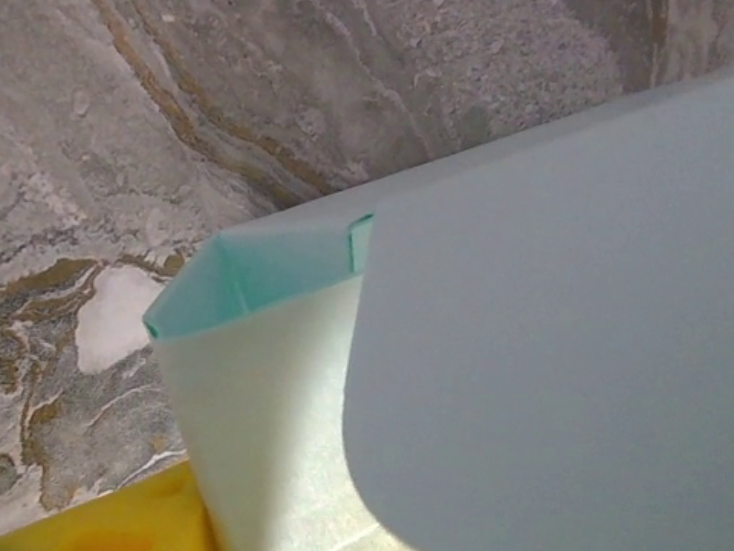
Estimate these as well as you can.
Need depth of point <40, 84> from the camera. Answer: From the viewpoint of this photo, point <40, 84> is 9.3 cm away.
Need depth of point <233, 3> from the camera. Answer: From the viewpoint of this photo, point <233, 3> is 11.2 cm away.
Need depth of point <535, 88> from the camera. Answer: From the viewpoint of this photo, point <535, 88> is 17.0 cm away.
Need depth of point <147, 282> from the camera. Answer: From the viewpoint of this photo, point <147, 282> is 10.6 cm away.
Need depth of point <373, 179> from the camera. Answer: From the viewpoint of this photo, point <373, 179> is 13.7 cm away.
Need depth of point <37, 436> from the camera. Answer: From the viewpoint of this photo, point <37, 436> is 9.7 cm away.
